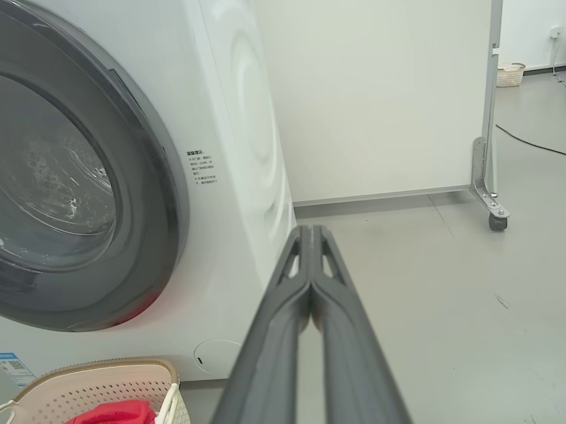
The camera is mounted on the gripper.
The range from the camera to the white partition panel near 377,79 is 868 mm.
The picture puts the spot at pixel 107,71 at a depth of 336 mm.
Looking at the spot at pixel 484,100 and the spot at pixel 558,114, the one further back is the spot at pixel 558,114.
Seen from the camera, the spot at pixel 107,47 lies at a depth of 349 mm.
